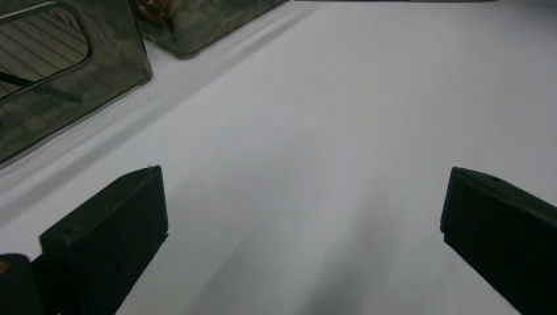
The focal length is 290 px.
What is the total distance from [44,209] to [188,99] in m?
0.10

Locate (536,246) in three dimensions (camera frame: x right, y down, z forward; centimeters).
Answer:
(5.5, 1.9, 6.0)

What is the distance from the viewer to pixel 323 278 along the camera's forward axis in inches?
4.80

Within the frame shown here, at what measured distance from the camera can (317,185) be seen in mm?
150

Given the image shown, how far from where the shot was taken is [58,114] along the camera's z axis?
0.16 m

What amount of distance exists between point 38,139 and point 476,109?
272 mm

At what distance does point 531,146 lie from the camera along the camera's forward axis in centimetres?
17.8

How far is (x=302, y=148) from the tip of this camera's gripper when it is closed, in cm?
5.3

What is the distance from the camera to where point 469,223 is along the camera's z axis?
0.251 feet

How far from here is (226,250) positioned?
0.13 metres

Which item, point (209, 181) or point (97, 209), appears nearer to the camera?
point (97, 209)

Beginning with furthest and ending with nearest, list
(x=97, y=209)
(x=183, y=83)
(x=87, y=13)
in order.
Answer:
(x=183, y=83), (x=87, y=13), (x=97, y=209)

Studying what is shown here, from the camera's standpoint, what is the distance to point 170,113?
0.18 m

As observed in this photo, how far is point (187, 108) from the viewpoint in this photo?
0.18 m

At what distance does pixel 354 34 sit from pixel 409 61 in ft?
0.17

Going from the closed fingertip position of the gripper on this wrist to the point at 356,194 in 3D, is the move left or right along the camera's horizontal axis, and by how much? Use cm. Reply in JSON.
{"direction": "right", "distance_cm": 3.1}

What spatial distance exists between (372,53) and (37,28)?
0.26 m

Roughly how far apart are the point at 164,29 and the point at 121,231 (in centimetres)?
17.5

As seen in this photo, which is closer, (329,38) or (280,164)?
(280,164)

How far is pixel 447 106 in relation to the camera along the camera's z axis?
0.645 feet

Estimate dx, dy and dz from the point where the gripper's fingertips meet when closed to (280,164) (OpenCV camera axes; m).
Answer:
(-0.009, -0.004, 0.044)

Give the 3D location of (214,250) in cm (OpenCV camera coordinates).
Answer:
(-2.8, 4.1, 12.6)

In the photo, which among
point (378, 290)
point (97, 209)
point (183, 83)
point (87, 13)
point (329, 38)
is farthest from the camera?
point (329, 38)

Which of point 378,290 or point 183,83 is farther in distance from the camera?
point 183,83

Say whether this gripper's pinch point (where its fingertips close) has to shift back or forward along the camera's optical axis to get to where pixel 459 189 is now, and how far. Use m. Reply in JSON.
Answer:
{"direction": "back", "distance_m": 0.034}

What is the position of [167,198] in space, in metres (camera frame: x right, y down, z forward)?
(-0.055, 0.020, 0.140)

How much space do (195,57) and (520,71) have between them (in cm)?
25.9
